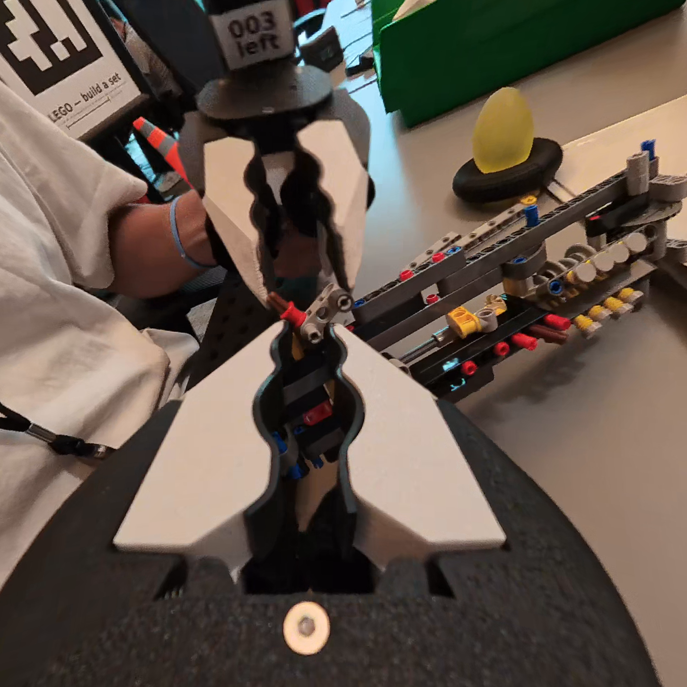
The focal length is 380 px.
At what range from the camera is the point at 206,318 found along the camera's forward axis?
45.0cm

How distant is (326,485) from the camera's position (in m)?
0.207

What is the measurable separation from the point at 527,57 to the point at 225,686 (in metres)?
0.548

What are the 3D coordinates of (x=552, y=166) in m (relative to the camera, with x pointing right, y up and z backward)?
(0.145, 0.123, -0.292)

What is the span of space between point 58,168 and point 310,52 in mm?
639

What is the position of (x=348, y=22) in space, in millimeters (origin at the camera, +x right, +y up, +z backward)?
(2, 848, -1078)

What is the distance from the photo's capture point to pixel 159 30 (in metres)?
1.116

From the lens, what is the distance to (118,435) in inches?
9.85

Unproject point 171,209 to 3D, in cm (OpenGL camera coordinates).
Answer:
(-16.1, 12.1, -34.7)

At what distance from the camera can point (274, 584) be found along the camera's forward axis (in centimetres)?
17.1

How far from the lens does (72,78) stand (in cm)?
58.2

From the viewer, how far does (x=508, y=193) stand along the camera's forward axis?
0.297m

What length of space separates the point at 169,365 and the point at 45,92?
0.524 m

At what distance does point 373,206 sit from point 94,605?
38.7 centimetres

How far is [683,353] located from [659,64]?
0.310 m

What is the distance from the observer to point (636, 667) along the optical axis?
0.164ft

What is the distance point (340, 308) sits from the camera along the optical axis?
0.144 meters
